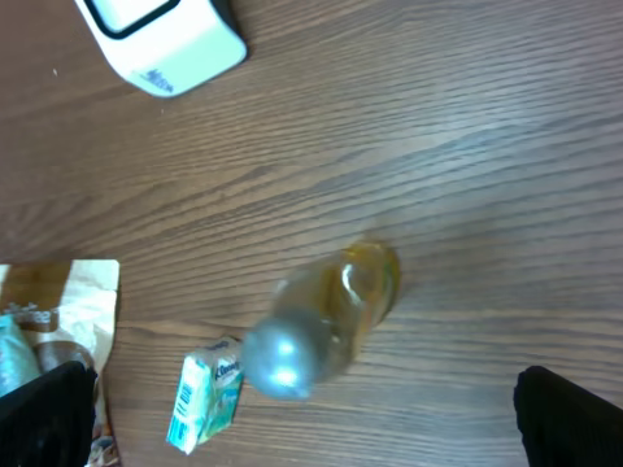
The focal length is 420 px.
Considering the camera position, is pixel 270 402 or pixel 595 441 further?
pixel 270 402

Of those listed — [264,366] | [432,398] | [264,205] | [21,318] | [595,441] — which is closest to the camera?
[595,441]

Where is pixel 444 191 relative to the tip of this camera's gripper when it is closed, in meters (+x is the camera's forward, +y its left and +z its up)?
(0.190, -0.090, 0.063)

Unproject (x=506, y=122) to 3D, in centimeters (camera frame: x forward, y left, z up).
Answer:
(27.0, -12.6, 7.2)

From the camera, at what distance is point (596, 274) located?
0.258 meters

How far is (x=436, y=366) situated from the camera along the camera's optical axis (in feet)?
0.968

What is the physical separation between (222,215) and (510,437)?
265mm

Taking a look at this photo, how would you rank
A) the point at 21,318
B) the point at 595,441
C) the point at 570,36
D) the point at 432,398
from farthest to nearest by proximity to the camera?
the point at 21,318 → the point at 432,398 → the point at 570,36 → the point at 595,441

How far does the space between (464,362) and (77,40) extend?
42.5 cm

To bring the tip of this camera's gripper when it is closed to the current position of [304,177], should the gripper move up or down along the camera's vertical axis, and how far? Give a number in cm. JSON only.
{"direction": "up", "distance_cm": 7.7}

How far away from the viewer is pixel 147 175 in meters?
0.367

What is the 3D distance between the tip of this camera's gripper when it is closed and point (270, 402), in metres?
0.269

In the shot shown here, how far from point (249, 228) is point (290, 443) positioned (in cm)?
17.5

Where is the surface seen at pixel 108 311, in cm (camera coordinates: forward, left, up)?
(37.5, 18.1, -7.0)

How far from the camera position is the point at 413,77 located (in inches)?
11.30

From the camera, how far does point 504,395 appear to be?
0.922 feet

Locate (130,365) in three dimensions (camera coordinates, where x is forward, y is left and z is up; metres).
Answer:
(0.387, 0.167, -0.121)

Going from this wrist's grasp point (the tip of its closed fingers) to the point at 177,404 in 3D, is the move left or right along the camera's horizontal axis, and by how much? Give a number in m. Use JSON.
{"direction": "left", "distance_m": 0.099}

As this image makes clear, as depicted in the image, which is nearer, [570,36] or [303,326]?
[303,326]

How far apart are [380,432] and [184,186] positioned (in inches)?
9.80

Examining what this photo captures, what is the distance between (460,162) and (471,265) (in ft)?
0.228

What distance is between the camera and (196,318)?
0.360 meters

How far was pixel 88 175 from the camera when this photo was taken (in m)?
0.388

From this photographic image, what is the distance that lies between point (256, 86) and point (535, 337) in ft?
0.881

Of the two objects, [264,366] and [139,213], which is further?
[139,213]

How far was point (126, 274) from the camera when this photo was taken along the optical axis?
0.382 meters

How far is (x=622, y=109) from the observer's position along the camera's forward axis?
0.248m
